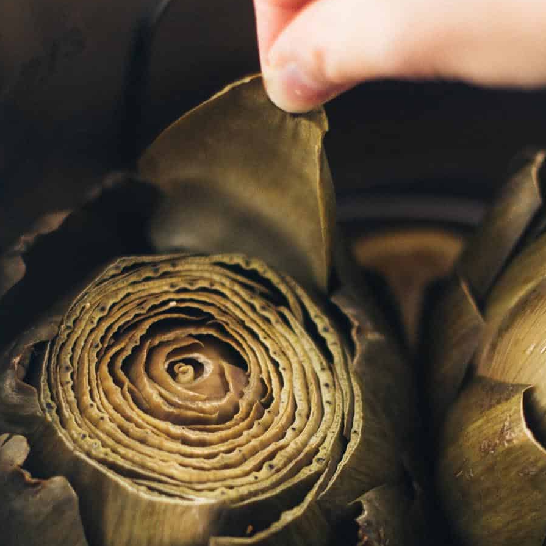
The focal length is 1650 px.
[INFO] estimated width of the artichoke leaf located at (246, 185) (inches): 2
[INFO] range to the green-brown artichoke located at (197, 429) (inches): 14
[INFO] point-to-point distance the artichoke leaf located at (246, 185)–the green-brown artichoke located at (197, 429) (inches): 2
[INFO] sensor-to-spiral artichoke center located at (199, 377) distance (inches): 14
